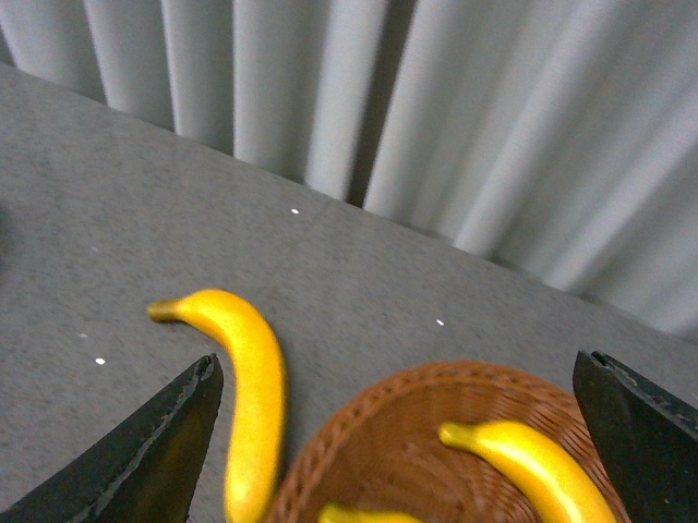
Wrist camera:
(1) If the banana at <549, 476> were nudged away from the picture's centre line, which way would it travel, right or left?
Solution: right
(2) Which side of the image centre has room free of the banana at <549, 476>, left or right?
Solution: left
